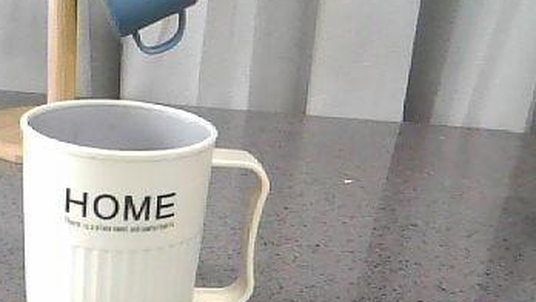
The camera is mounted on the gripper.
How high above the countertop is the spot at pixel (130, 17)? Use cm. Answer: 10.2 centimetres
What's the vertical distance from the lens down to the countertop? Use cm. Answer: 18.8 centimetres
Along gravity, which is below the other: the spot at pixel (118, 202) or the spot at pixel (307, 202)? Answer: The spot at pixel (307, 202)
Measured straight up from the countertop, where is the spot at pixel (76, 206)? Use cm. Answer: 7.4 centimetres
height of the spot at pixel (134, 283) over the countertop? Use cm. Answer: 4.1 centimetres
